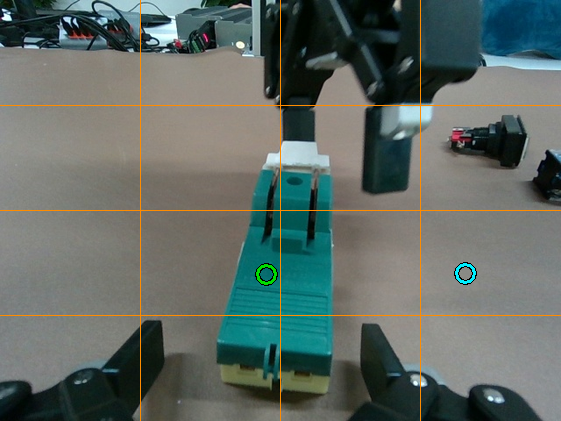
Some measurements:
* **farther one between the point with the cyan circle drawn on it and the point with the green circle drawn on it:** the point with the cyan circle drawn on it
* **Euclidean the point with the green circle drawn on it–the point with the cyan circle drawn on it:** 123 millimeters
